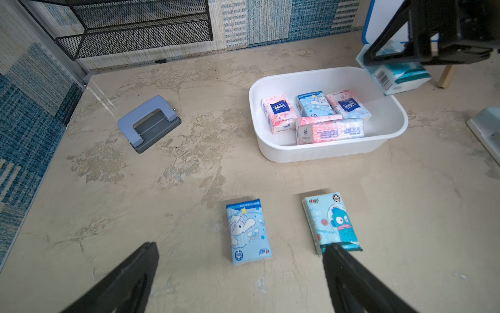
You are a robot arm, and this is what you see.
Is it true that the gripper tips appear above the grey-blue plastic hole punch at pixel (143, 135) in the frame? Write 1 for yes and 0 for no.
0
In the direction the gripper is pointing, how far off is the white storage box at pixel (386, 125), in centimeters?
Roughly 22.8 centimeters
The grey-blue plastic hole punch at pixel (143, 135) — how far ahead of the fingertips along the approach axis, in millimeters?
Roughly 264 millimeters
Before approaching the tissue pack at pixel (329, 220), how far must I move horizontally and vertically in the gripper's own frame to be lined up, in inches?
4.6 inches to the right and 3.7 inches down
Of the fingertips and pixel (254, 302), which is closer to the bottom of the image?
Pixel (254, 302)
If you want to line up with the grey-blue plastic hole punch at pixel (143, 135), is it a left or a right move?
Left
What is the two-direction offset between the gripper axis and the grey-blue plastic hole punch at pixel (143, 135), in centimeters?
19.6 centimeters to the left and 4.3 centimeters down
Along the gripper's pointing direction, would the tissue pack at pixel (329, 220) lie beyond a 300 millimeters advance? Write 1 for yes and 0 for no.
0
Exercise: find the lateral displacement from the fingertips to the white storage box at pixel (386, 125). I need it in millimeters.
251 millimeters to the right
